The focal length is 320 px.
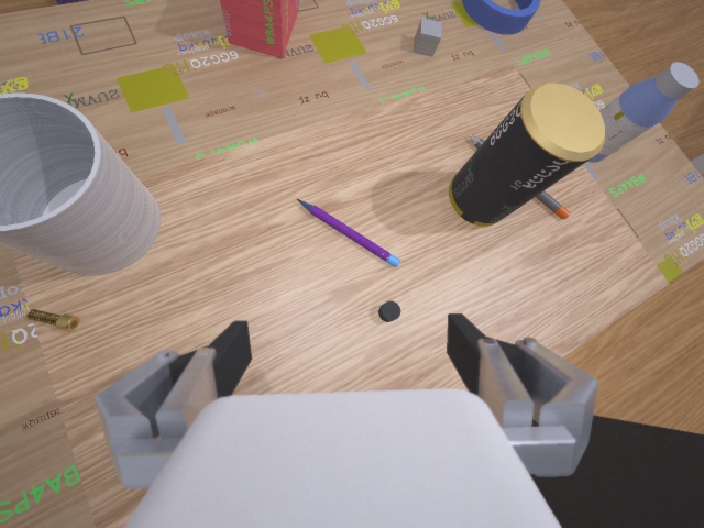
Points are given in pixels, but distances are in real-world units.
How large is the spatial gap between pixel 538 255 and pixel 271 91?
32.5 cm

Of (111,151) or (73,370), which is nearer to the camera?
(111,151)

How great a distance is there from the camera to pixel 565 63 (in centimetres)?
43.0

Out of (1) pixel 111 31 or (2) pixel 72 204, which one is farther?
(1) pixel 111 31

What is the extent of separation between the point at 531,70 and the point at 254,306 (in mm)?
444

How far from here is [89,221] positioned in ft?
0.655

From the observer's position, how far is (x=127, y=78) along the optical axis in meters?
0.313

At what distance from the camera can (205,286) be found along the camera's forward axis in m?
0.270

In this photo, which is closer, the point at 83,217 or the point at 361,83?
the point at 83,217

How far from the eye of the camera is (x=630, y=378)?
46.98 inches

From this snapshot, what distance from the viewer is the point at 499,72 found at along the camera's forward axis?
1.324 ft

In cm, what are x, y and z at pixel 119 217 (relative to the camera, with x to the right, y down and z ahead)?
(-15.8, -3.2, 22.0)

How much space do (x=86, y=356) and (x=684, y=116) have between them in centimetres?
254.2

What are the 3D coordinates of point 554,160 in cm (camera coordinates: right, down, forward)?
(14.0, -7.2, 22.4)

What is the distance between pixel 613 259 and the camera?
1.150ft

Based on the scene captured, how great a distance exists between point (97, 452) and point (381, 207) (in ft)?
0.966

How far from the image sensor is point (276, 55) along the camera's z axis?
0.349 metres
